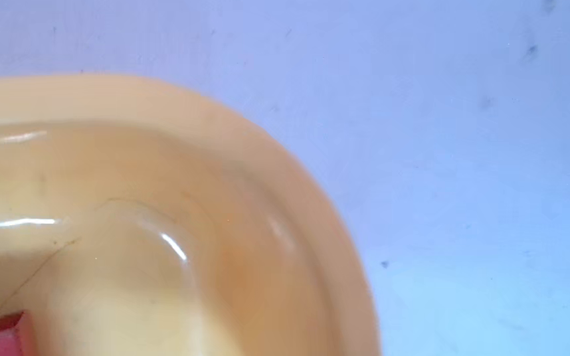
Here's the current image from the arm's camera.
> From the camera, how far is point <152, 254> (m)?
0.138 m, roughly.
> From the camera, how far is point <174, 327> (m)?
0.140 m, roughly.
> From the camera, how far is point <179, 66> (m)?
0.143 m, roughly.
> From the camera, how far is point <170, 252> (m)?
0.140 m, roughly.
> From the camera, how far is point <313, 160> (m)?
0.156 m, roughly.
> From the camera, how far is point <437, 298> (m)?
0.168 m, roughly.
